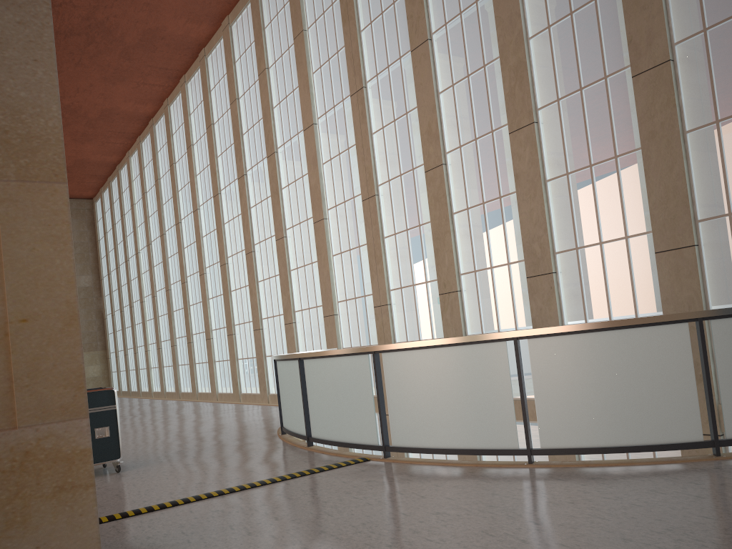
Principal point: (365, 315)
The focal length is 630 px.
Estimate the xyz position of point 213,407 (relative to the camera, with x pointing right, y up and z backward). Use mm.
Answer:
(-5828, -3507, -24155)

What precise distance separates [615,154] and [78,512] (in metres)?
11.9

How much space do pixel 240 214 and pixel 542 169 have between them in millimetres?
17948

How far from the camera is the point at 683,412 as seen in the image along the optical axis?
764 cm

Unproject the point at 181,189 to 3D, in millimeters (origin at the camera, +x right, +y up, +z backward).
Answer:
(-10627, 7298, -36377)

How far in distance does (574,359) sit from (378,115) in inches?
545

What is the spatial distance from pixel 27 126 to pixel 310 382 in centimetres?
698

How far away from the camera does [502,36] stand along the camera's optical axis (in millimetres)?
15166

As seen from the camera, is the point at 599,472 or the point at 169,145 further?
the point at 169,145

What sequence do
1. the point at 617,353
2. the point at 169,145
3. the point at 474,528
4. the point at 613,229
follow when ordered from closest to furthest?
the point at 474,528, the point at 617,353, the point at 613,229, the point at 169,145

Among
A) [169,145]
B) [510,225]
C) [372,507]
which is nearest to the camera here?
[372,507]

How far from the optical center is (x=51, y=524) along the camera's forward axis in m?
5.26

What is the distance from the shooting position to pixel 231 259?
3087 cm

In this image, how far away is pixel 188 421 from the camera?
64.8 feet

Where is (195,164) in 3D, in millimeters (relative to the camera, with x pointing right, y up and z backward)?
(-9190, 8189, -34096)

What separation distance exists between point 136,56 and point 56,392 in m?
31.0

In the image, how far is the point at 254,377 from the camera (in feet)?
96.4

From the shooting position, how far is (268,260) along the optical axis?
89.7 feet

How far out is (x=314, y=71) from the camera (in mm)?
22944

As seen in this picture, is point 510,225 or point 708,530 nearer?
point 708,530

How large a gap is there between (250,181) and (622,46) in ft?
61.4

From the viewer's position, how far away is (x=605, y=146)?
13.2 metres

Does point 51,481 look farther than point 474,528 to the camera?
No
